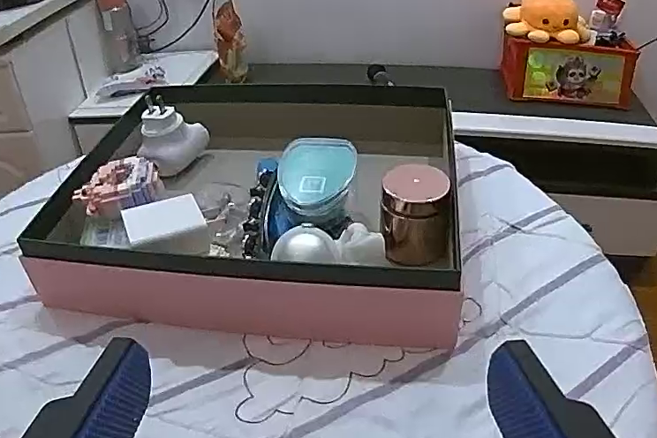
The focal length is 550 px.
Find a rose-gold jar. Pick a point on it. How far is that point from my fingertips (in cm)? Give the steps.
Where the fingertips would meet: at (320, 357), depth ≈ 12.9 cm
Rose-gold jar: at (411, 190), depth ≈ 33.3 cm
Forward = object depth - fingertip depth = 33.3 - 12.9 = 20.4 cm
Right of the fingertips ≈ 5.8 cm
Down from the fingertips ≈ -4.7 cm
Distance = √(forward² + right² + down²) = √(20.4² + 5.8² + (-4.7)²) = 21.7 cm
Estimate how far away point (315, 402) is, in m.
0.28
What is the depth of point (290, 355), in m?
0.30
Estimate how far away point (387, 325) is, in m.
0.29
